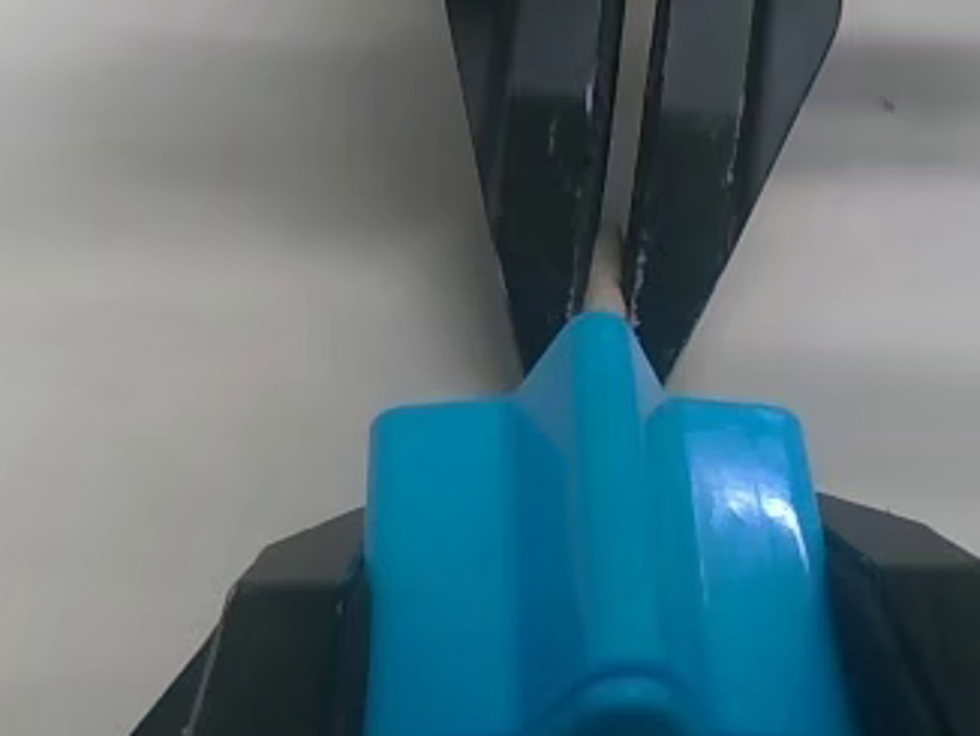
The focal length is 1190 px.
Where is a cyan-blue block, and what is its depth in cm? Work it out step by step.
Location: (599, 590)
Edges: (371, 594), (825, 594)
Size in the image = 825 - 371 = 454 px
Actual size ~ 2.9 cm
Distance = focal length * actual size / size in the image = 1190 * 2.9 / 454 = 7.6 cm
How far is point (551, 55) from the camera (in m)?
0.105
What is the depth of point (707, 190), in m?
0.104
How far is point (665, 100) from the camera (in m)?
0.106
